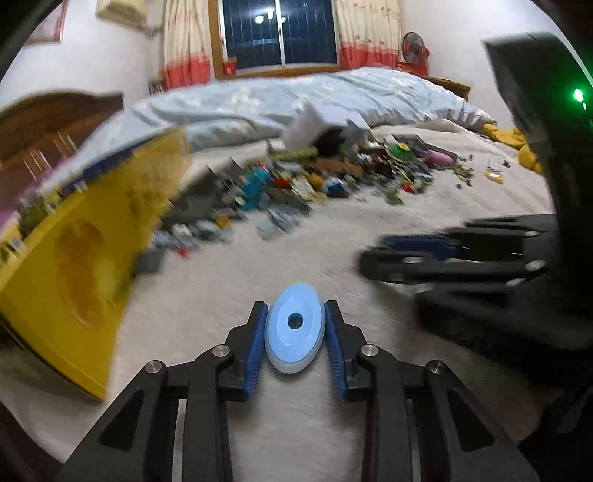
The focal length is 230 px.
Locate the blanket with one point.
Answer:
(297, 426)

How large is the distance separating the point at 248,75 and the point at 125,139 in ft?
6.595

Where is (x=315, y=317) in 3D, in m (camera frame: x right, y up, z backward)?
(0.010, -0.034, -0.111)

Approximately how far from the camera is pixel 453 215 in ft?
0.601

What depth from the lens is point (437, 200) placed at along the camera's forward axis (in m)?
0.208

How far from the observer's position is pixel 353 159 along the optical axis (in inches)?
10.49

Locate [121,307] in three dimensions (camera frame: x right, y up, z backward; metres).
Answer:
(-0.128, -0.042, -0.126)

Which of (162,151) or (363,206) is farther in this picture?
(162,151)

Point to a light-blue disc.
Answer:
(295,326)

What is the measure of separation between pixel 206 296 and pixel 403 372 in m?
0.120

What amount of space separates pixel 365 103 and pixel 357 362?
2.168 ft

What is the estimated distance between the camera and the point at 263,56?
6.459ft

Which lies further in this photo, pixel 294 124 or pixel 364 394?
pixel 294 124

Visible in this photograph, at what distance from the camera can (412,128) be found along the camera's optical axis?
0.510 m

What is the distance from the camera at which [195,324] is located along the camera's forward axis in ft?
0.396

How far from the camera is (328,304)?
117 mm

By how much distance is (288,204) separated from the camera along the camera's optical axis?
0.689 ft

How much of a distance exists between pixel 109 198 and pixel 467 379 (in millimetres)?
253

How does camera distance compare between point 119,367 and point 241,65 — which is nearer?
point 119,367
